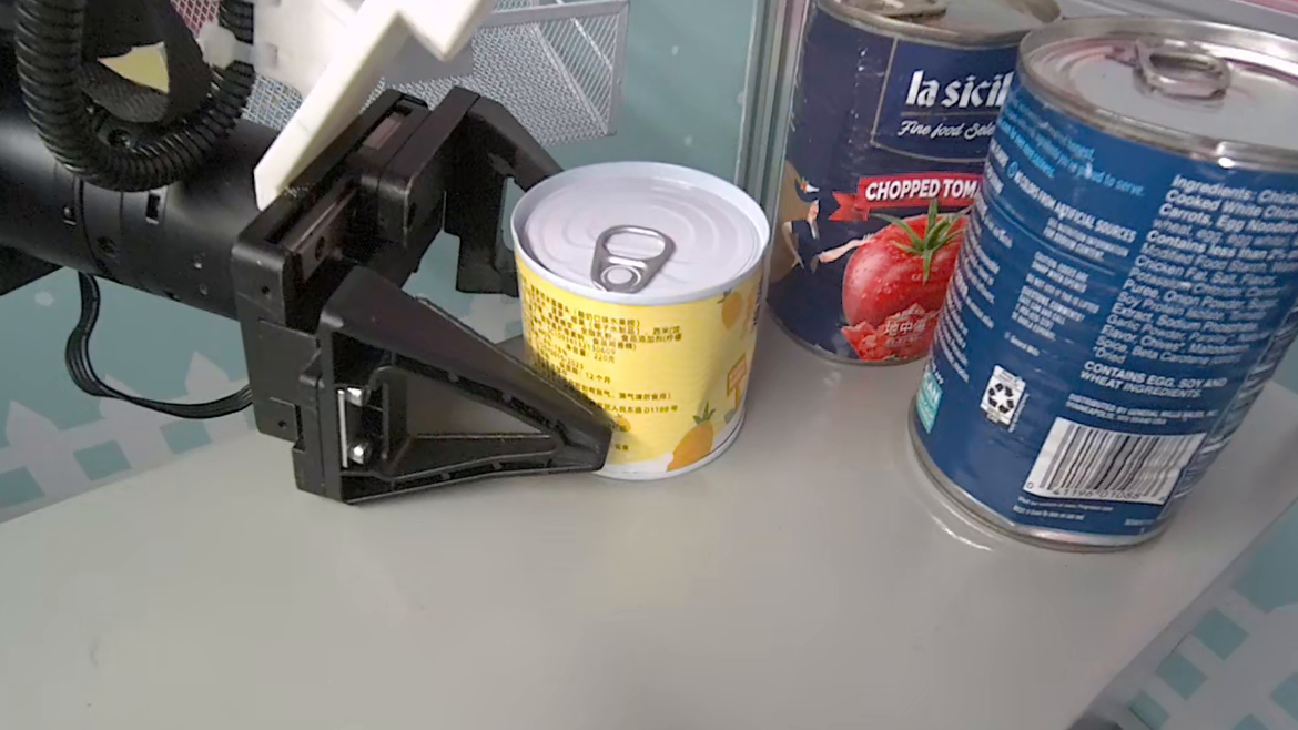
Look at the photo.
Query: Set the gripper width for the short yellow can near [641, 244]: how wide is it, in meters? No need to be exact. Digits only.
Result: 0.07
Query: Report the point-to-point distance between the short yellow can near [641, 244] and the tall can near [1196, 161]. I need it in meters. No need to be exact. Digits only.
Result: 0.13
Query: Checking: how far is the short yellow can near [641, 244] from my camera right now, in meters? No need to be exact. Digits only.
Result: 0.21
